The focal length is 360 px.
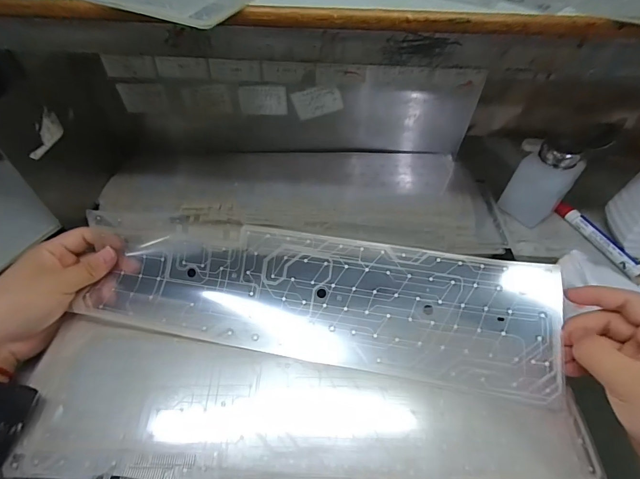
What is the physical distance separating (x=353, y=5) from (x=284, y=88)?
0.743ft

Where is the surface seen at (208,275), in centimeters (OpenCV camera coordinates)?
(-10.6, 3.4, 34.3)

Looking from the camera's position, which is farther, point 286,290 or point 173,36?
point 286,290

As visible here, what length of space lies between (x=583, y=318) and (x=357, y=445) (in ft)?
0.680

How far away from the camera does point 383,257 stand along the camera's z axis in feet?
1.077

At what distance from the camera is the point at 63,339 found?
1.044 feet

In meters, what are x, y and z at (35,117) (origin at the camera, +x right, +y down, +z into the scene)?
(-0.286, -0.123, 0.359)

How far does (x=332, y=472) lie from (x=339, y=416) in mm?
38

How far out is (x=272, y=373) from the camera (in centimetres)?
29.9

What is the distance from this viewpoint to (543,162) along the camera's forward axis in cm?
41.5

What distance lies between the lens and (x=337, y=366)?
301 millimetres

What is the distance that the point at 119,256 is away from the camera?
13.91 inches

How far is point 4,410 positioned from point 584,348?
0.424 m

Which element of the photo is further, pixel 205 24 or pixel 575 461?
pixel 575 461

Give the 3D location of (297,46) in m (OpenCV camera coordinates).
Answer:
(-0.017, -0.139, 0.261)

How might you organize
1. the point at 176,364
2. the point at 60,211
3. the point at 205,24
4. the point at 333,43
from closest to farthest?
1. the point at 205,24
2. the point at 333,43
3. the point at 176,364
4. the point at 60,211

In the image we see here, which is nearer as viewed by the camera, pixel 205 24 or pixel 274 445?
pixel 205 24

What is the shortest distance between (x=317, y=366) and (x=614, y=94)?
626 mm

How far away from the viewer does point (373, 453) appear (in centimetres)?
26.6

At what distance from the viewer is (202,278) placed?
13.48 inches

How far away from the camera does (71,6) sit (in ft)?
0.808

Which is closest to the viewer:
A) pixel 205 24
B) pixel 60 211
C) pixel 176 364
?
pixel 205 24

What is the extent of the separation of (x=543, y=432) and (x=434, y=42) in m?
0.295
